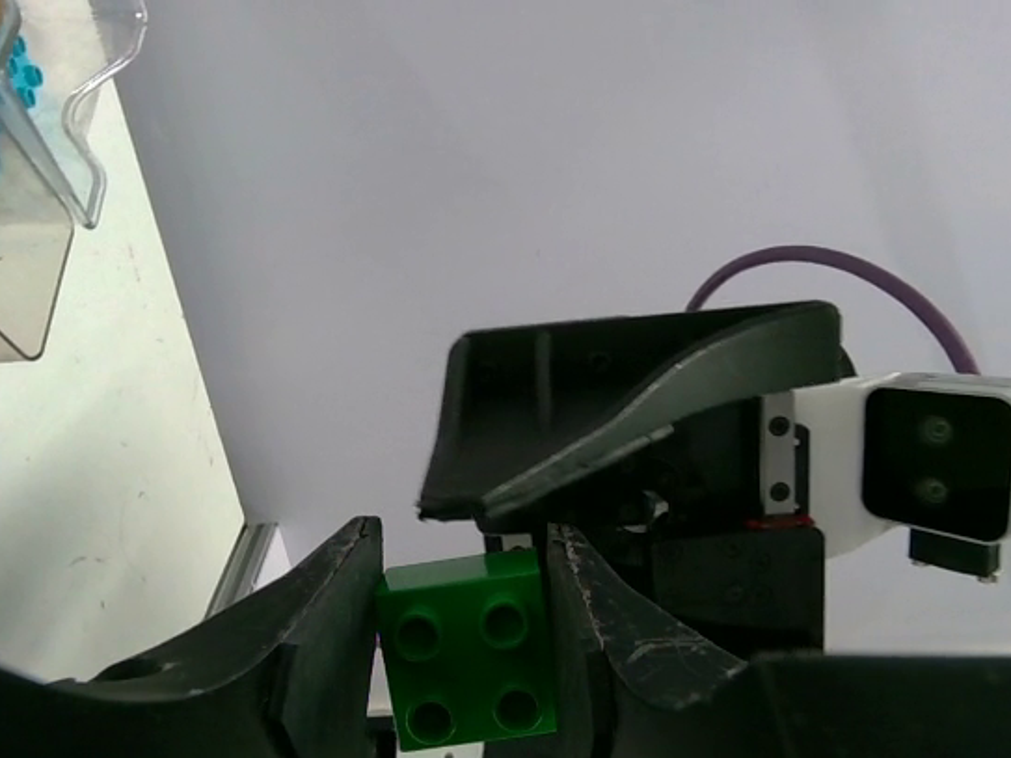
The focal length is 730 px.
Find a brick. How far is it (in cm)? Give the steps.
Position in the image: (468, 652)
Edge pixels: (454, 560), (480, 741)
Span in the image = √((480 - 454)² + (741 - 560)²) = 183 px
True span ≈ 3.4 cm
Depth = focal length × true span / span in the image = 730 × 3.4 / 183 = 13.6 cm
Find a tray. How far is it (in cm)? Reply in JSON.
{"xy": [6, 261], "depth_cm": 29.7}
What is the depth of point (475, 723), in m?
0.135
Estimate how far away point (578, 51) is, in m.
0.548
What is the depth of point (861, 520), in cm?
22.6
